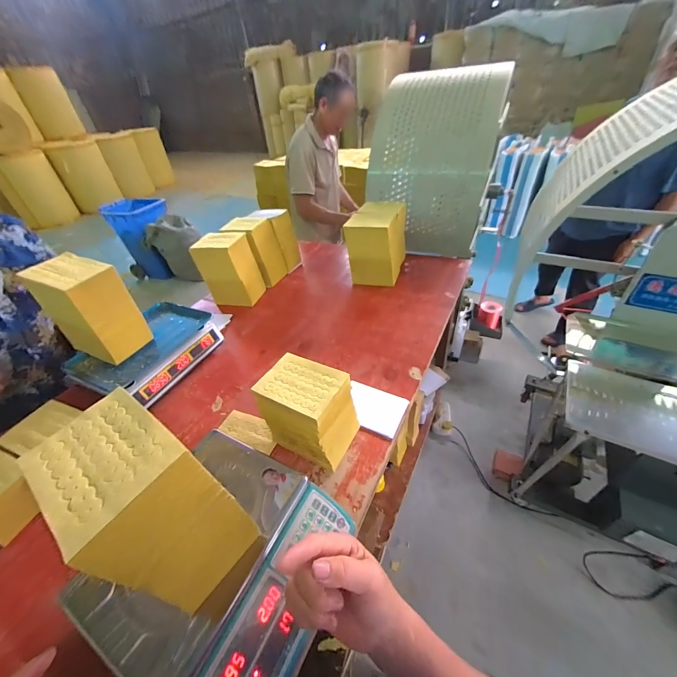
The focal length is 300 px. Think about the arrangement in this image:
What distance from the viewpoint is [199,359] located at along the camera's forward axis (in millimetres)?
859

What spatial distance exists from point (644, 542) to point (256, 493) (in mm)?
1201

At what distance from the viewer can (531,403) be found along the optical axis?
1441 millimetres

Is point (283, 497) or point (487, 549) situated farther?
point (487, 549)

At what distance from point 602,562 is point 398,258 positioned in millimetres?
1333

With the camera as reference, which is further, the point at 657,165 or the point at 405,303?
the point at 657,165

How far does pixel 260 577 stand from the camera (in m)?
0.425

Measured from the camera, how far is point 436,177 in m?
1.175

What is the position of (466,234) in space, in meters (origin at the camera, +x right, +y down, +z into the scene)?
(0.523, -0.423, 1.229)

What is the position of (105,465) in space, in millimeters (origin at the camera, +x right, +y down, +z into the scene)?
(-238, 129, 311)

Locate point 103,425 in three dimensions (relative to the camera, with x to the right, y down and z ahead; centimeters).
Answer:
(-27.0, 9.9, 35.0)

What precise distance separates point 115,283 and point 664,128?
1170mm

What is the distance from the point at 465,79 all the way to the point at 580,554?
5.902 ft

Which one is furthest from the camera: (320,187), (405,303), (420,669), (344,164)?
(344,164)

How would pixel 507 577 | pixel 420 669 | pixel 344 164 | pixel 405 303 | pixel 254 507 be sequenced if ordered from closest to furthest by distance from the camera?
1. pixel 420 669
2. pixel 254 507
3. pixel 405 303
4. pixel 507 577
5. pixel 344 164

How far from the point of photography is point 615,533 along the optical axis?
3.083 feet

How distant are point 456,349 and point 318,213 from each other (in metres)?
1.048

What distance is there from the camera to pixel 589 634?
1.006m

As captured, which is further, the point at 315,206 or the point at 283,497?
the point at 315,206

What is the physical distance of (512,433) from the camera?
5.143 ft

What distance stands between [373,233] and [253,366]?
1.872ft

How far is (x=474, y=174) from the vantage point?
112.8 centimetres

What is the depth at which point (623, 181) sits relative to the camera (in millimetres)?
1365
